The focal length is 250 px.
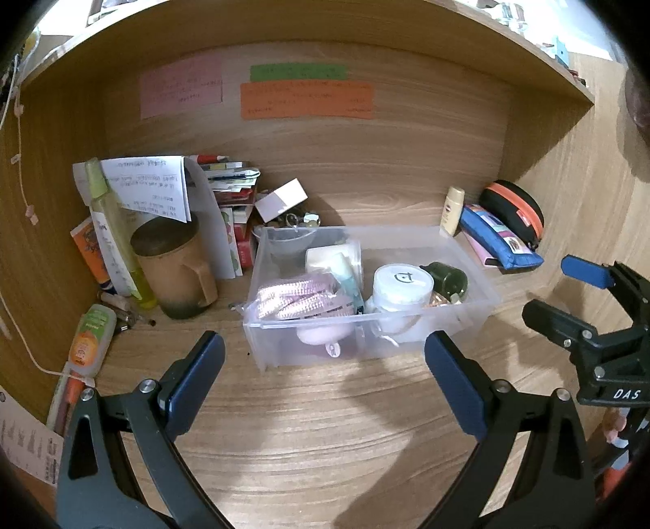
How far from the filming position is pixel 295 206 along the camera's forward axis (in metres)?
0.379

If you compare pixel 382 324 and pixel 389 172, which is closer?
pixel 382 324

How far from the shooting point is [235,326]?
0.923ft

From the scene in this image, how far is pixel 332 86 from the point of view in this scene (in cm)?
31.6

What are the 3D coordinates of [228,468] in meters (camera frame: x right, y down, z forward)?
(-0.082, 0.173, 0.147)

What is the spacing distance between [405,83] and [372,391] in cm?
44.6

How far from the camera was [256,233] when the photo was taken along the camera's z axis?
13.77 inches

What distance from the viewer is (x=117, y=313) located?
10.05 inches

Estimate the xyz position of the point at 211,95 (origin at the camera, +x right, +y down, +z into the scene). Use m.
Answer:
(-0.174, -0.258, 0.290)

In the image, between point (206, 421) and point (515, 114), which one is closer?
point (206, 421)

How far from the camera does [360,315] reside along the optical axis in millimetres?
201

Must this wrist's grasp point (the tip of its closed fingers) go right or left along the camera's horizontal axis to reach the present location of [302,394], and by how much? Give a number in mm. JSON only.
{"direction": "left", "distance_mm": 21}

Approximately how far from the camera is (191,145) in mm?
329

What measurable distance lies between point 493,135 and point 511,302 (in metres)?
0.342

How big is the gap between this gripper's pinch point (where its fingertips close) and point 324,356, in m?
0.116

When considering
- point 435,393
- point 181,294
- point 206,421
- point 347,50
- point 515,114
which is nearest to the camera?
point 206,421

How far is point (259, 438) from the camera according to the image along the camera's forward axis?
0.176 meters

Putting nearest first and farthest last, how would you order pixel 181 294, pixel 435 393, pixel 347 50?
pixel 435 393 < pixel 181 294 < pixel 347 50

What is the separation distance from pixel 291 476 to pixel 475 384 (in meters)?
0.175

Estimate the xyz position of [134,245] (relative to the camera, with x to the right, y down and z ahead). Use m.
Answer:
(-0.210, -0.021, 0.215)

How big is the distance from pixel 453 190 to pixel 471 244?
115 millimetres

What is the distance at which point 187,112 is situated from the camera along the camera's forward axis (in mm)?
295

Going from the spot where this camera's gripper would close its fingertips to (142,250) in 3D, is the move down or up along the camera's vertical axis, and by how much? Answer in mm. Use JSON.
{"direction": "up", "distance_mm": 50}

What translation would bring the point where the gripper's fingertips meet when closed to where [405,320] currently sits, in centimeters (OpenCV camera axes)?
(7.1, 1.5, 7.9)

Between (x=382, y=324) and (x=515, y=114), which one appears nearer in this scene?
(x=382, y=324)

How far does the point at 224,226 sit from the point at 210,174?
0.244 feet

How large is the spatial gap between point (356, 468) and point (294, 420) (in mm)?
71
